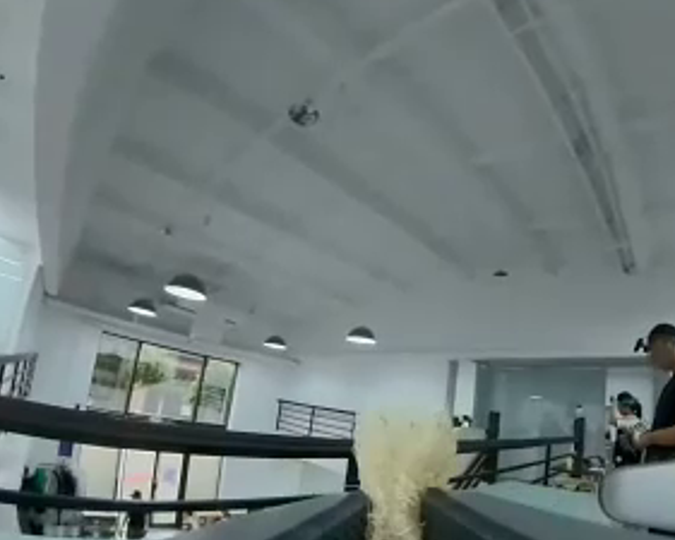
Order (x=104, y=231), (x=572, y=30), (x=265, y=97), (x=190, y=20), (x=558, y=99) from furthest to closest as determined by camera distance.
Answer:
(x=104, y=231), (x=265, y=97), (x=190, y=20), (x=558, y=99), (x=572, y=30)

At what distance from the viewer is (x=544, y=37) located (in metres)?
1.837

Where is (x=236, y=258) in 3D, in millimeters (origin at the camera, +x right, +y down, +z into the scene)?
(-1685, -217, 6106)

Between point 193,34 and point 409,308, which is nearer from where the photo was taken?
point 193,34

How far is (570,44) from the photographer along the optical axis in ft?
5.977

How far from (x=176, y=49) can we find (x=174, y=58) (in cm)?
11.7

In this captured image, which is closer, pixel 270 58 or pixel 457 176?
pixel 270 58

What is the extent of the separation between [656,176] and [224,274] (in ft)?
21.210

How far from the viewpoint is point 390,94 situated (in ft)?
9.497

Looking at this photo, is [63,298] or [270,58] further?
[63,298]

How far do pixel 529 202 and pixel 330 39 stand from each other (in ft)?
9.054

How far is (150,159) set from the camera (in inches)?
163.78

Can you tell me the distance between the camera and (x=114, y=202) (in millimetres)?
4988

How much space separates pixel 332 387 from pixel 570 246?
14.987 feet

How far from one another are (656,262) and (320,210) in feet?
15.704

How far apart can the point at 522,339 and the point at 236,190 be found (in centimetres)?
452.8

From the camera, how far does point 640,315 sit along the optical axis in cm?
395.4

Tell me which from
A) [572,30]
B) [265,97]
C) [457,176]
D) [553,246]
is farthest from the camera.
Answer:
[553,246]

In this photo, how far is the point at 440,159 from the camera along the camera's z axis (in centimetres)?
349.3

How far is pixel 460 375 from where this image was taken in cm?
553.2

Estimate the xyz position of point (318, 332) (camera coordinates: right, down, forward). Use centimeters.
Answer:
(-39.0, 120.9, 703.6)

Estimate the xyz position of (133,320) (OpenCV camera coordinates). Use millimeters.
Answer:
(-3573, 796, 6017)

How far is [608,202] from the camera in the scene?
9.879 ft
